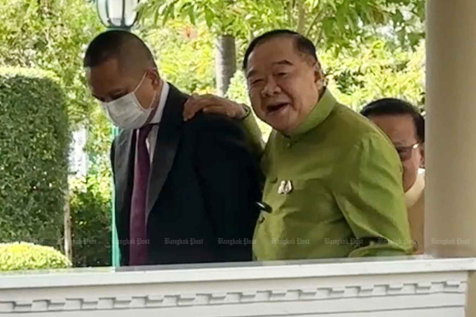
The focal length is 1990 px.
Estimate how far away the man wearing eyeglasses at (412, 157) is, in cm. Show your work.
Edge pixels: (366, 104), (423, 253)
Physical size ≈ 33.3 cm
Size in pixels = sqrt((423 - 366)^2 + (253 - 104)^2) = 160 px
Depth = focal length * physical size / size in pixels = 1990 * 33.3 / 160 = 414.2 cm
